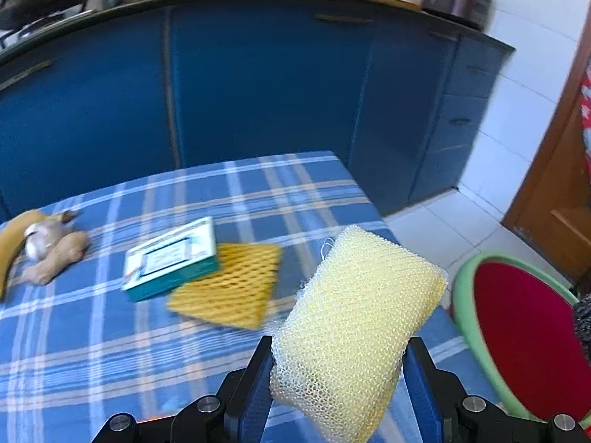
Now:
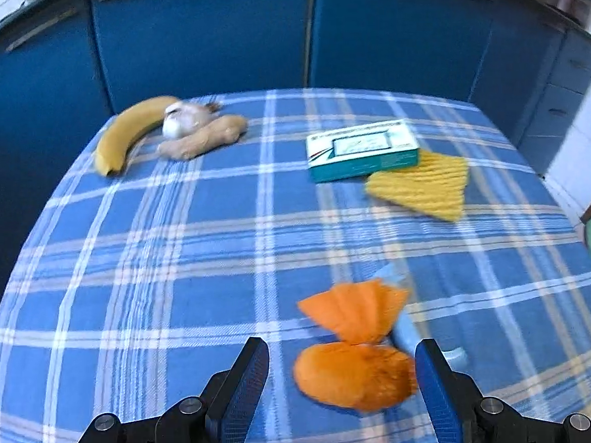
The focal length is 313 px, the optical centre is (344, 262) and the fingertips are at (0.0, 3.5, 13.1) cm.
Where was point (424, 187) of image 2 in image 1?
[226, 294]
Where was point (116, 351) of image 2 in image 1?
out of view
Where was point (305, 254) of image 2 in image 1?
[123, 382]
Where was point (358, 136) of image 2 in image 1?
[165, 246]
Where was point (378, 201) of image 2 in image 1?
[183, 317]
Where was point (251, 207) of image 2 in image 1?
[86, 335]
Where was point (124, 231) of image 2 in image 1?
[8, 361]
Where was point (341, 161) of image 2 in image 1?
[148, 280]
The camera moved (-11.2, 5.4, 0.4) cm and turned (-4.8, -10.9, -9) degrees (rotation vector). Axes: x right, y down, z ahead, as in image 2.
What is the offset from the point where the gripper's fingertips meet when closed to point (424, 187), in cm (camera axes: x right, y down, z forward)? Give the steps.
Same point in image 1: (226, 294)
Lens distortion: too large to triangulate
Depth: about 22.8 cm
Right of the camera: about 6.1 cm
Down from the camera: about -5.8 cm
Offset = (right, down, depth) - fingertips = (6.1, -5.8, 22.8) - (0.0, 3.5, 13.1) = (6.1, -9.3, 9.7) cm
Is that point where the fingertips would close? no
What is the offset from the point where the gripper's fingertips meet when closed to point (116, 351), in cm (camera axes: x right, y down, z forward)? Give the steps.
Same point in image 1: out of view, so can't triangulate
Depth: about 14.7 cm
Right of the camera: about -13.9 cm
Down from the camera: about 5.4 cm
Offset = (right, down, depth) - fingertips = (-13.9, 5.4, 14.7) - (0.0, 3.5, 13.1) = (-13.9, 1.9, 1.6) cm
Is that point where the fingertips would close? no
